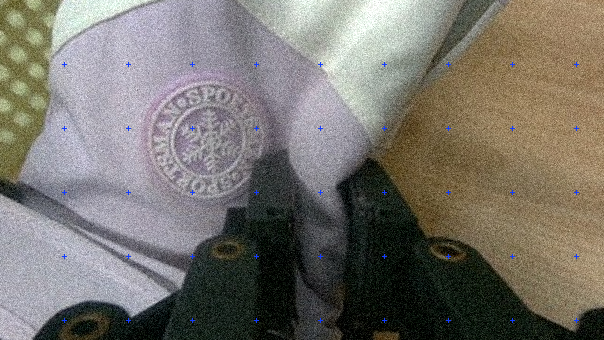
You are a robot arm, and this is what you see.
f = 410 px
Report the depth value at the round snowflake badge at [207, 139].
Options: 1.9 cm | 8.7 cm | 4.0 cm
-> 8.7 cm
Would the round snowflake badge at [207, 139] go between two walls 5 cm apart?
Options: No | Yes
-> Yes
